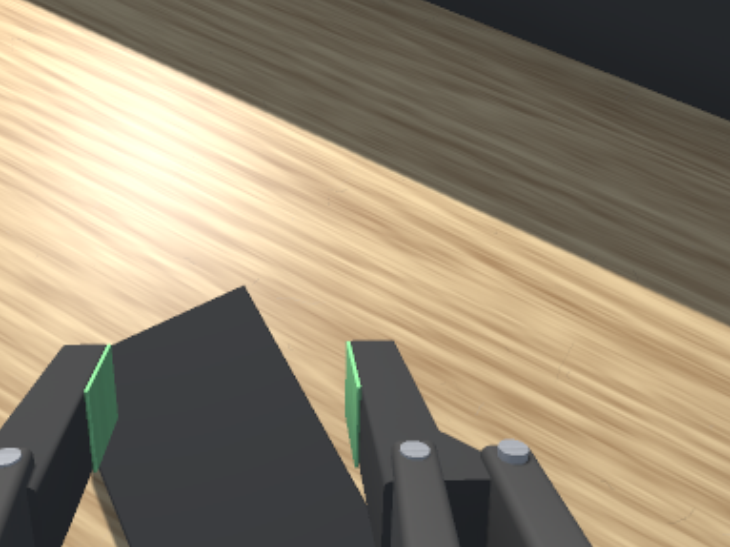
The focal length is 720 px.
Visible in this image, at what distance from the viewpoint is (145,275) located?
0.982 ft

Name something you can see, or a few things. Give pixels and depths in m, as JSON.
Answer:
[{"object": "box", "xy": [233, 473], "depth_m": 0.229}]

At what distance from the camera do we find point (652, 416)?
294 millimetres

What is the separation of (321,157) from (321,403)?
0.119 meters

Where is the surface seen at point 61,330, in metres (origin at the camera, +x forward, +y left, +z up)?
(0.283, 0.123, -0.023)

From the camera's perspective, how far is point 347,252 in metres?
0.315

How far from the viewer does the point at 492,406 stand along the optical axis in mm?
288

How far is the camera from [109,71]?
35.1cm

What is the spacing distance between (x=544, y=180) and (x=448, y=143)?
0.047 metres

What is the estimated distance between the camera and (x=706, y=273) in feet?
1.076

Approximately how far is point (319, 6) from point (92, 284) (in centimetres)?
19.5

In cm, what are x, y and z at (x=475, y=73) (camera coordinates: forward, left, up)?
(37.2, -5.5, 10.1)

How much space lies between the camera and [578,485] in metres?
0.277

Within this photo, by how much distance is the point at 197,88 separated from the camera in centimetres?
35.1
